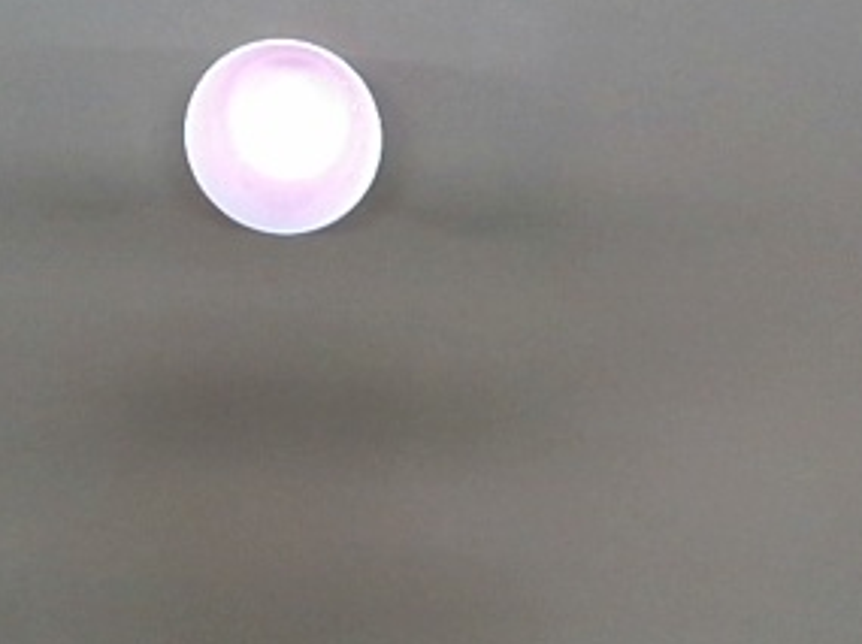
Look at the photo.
How wide is the cup, for grasping purposes in inches? Format: JSON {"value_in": 3.1}
So how far away from us is the cup in this picture in inches? Format: JSON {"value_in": 19.1}
